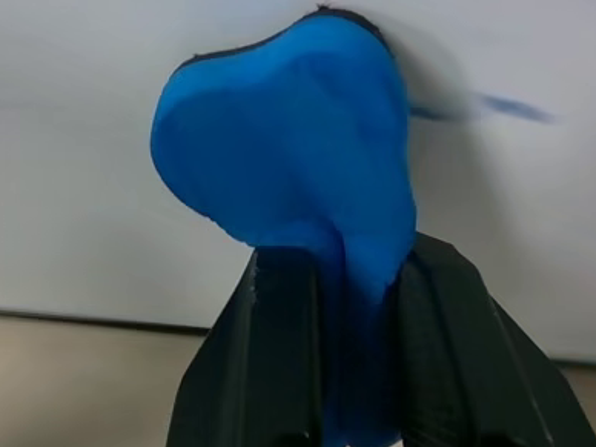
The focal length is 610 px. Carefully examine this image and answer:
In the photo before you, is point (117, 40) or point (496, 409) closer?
point (496, 409)

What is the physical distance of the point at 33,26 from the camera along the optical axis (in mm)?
90

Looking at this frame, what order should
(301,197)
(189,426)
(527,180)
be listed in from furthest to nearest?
(527,180) → (301,197) → (189,426)

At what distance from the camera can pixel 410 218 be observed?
0.08 m

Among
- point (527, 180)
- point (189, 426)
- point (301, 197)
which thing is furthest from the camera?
point (527, 180)

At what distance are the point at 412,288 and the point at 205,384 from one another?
0.03 meters

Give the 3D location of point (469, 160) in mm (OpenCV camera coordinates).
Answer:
(29, -11, 102)

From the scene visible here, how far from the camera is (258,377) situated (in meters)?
0.06

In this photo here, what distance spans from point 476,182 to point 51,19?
0.244 ft

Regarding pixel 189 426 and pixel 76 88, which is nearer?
pixel 189 426

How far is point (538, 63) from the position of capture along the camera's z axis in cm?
8.8

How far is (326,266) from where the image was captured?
3.23 inches

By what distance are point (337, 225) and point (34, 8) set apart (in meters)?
0.06

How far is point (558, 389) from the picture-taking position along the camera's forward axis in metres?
0.07

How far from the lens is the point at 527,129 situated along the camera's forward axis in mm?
96

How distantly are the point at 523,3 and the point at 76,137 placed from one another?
7.4 centimetres

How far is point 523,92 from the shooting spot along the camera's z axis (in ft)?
0.30

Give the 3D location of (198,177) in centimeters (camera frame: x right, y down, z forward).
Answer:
(-1.4, -0.7, 8.5)

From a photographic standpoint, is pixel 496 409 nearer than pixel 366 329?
Yes

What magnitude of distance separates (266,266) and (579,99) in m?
0.05

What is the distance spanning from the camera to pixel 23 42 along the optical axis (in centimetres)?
9.2

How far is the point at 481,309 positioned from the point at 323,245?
0.02 m

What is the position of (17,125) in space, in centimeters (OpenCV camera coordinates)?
(-4.9, -1.7, 10.3)
